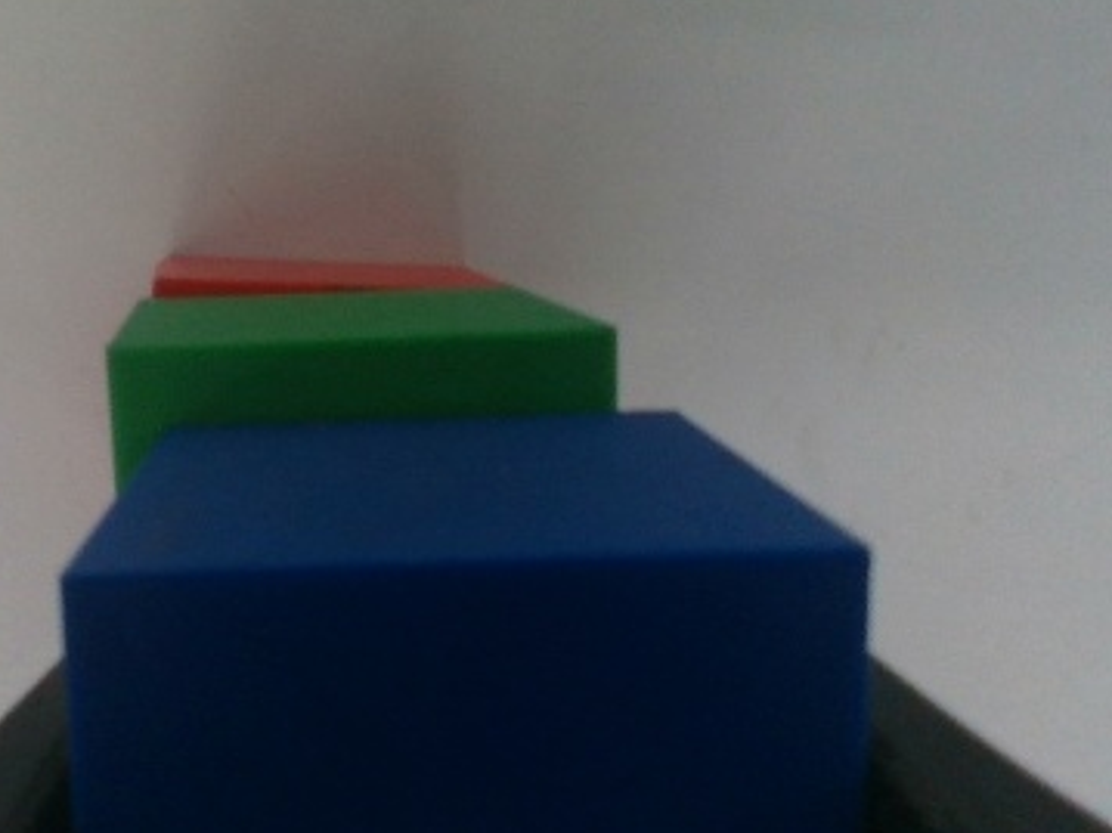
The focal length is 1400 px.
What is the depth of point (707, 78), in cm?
23.3
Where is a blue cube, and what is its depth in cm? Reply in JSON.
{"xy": [466, 673], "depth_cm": 9.3}
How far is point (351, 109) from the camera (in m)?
0.227
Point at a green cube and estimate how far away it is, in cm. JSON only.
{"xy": [351, 366], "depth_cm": 14.7}
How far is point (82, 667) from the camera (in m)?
0.091
